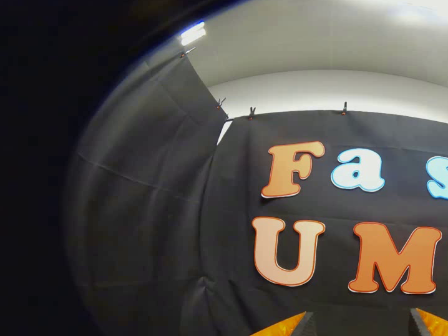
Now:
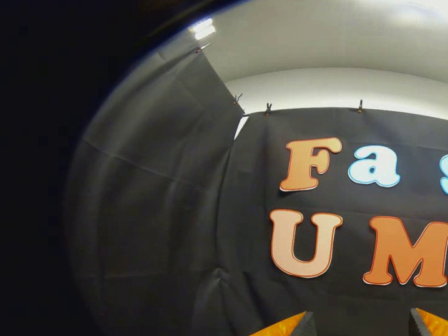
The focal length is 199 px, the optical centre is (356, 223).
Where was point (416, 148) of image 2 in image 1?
[401, 151]
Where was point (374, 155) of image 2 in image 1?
[357, 158]
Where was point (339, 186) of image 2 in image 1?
[321, 192]
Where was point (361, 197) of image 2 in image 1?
[345, 203]
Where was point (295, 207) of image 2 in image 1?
[277, 214]
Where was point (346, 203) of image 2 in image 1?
[329, 210]
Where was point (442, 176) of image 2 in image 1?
[429, 179]
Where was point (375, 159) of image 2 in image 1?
[359, 163]
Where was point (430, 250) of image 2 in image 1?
[417, 256]
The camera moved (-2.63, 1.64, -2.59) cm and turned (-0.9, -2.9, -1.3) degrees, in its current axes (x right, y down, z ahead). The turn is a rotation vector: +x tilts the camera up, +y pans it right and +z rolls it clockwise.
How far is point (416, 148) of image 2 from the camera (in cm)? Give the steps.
Match in image 1: (401, 151)
Lens distortion: too large to triangulate
Depth by eye ≈ 87.9 cm
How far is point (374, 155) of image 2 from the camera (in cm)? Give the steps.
Match in image 1: (357, 158)
Lens distortion: too large to triangulate
Depth by eye ≈ 89.2 cm
